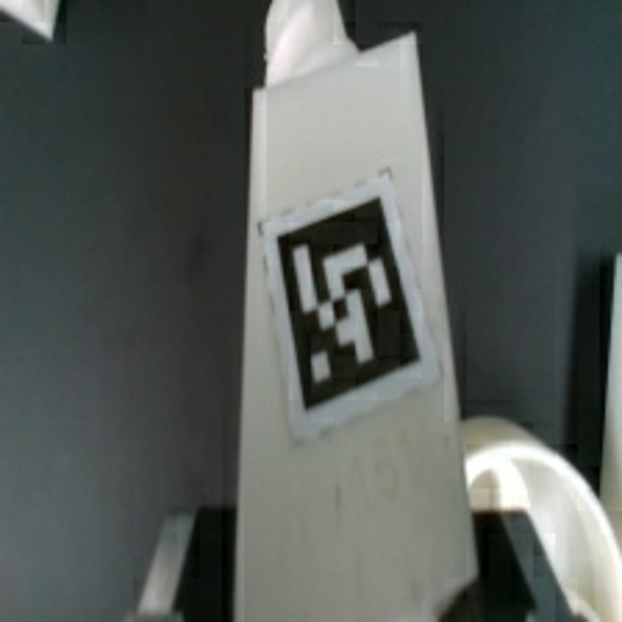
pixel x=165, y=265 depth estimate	20.9 cm
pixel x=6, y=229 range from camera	21.0 cm
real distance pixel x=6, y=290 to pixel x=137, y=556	9.5 cm
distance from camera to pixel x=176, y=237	20.9 cm
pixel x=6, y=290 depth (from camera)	21.0 cm
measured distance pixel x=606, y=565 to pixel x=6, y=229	28.5 cm
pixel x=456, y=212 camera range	20.8 cm
